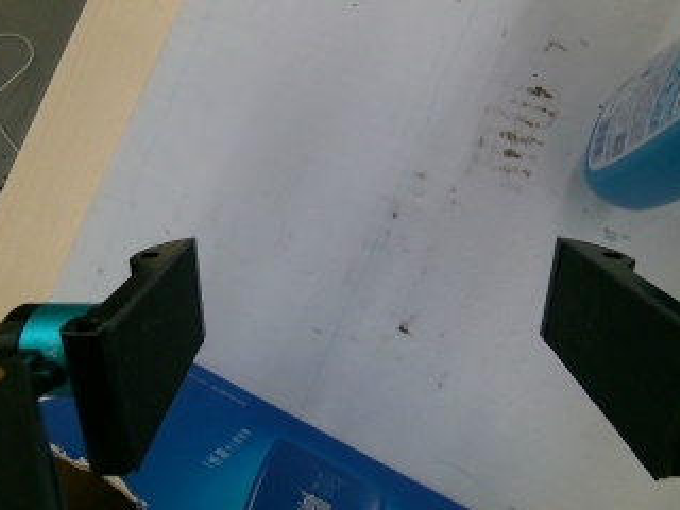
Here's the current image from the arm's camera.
(1) At what distance from the camera does the point at (124, 368) appear?
Solution: 7.2 centimetres
(2) Which has more distance from the camera: the point at (562, 90) or the point at (134, 411)?
Solution: The point at (562, 90)
(3) How far is it from the point at (120, 117) over to the point at (562, 90)?
Solution: 32.6 centimetres
(4) Is the camera more than 53 centimetres away from the point at (540, 173)? Write 1 for yes and 0 for no.
Solution: 0
(5) What's the camera depth reading for the point at (273, 324)?
Solution: 31.5 centimetres
(6) What is the depth value of the point at (105, 294)?
Solution: 33.2 centimetres
(7) camera to the point at (120, 117) distance pls
Solution: 36.2 centimetres
